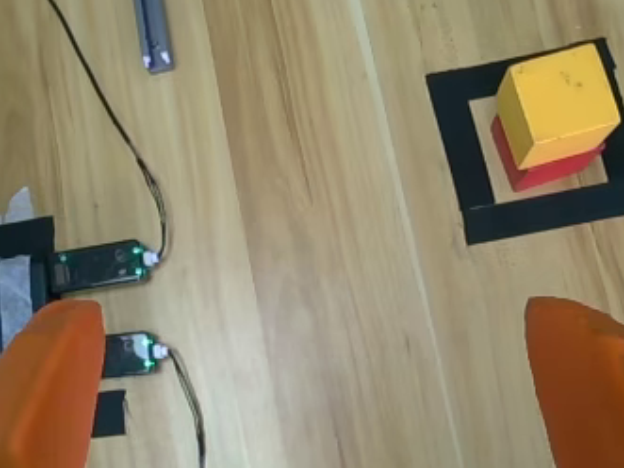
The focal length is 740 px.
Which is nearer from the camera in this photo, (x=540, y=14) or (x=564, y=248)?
(x=564, y=248)

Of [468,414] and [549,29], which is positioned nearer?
[468,414]

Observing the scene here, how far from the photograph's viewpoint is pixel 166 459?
39.3cm

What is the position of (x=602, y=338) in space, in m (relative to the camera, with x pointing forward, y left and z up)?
(0.123, -0.048, -0.017)

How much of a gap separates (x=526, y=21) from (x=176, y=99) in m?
0.207

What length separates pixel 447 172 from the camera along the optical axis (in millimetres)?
418

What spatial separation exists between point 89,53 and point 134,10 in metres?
0.038

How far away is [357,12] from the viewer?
0.443 metres

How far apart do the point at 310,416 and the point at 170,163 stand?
16.5 cm

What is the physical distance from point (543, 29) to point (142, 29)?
0.231 m

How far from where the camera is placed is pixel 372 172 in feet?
1.382

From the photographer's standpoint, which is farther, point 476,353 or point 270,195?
point 270,195

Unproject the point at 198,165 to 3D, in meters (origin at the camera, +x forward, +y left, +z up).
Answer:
(0.429, 0.066, 0.039)

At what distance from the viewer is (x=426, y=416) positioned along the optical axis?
15.36 inches

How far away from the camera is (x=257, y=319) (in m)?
0.407

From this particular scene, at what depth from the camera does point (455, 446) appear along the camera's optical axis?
38.6 centimetres

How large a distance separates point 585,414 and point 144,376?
0.317 m

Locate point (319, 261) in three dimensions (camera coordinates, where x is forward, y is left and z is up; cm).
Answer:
(41.2, -0.4, -1.6)

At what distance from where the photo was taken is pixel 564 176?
0.413 meters

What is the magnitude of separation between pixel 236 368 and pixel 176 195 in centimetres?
10.6

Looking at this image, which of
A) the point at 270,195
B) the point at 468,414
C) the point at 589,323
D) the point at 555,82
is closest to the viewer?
the point at 589,323

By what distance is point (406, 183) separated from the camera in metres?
0.419

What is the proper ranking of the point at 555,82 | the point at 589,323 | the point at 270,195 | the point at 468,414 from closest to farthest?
1. the point at 589,323
2. the point at 555,82
3. the point at 468,414
4. the point at 270,195
